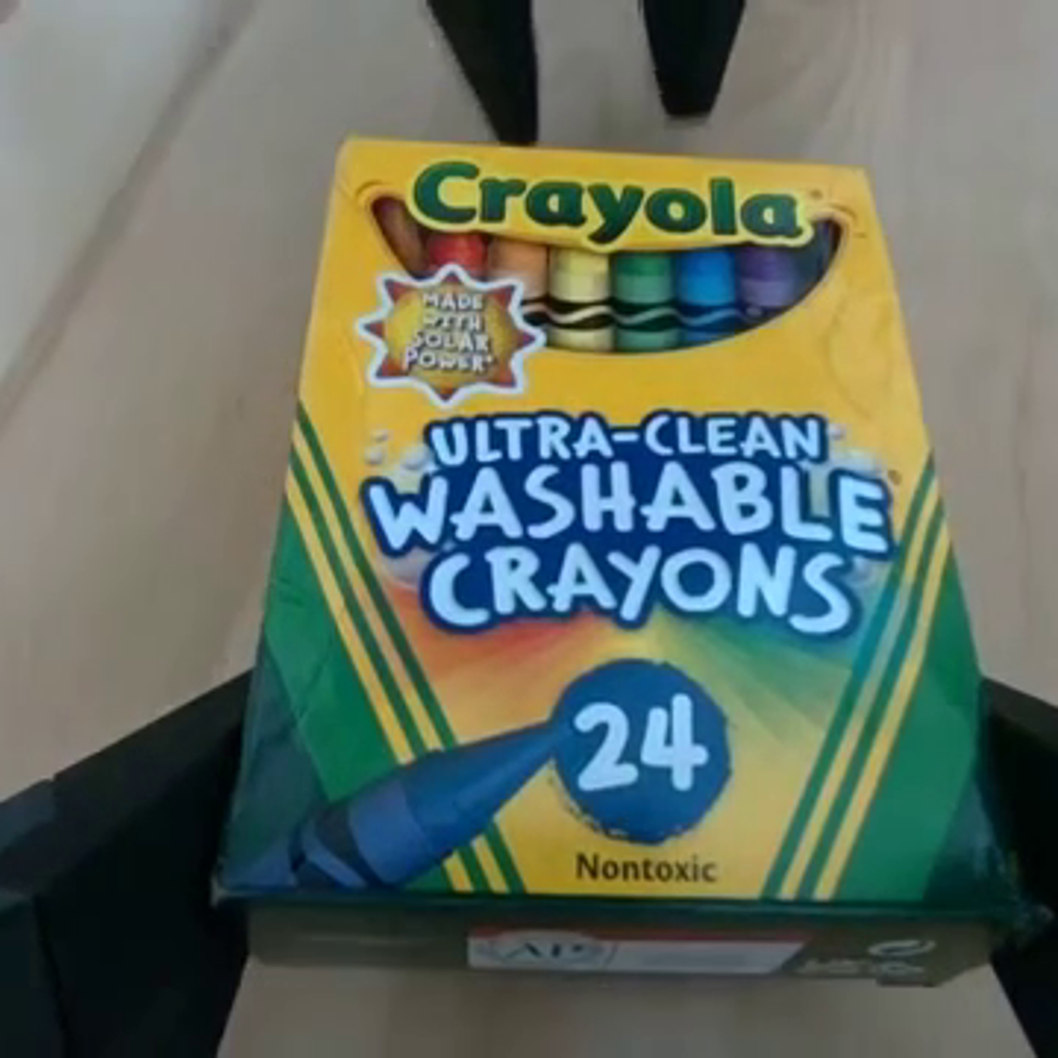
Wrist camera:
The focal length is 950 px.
What's the minimum gripper opening that fits around the yellow-green crayon box?
1) 3.7cm
2) 6.7cm
=> 2
distance camera the yellow-green crayon box
1) 1.1cm
2) 2.2cm
3) 8.4cm
4) 4.3cm
=> 3
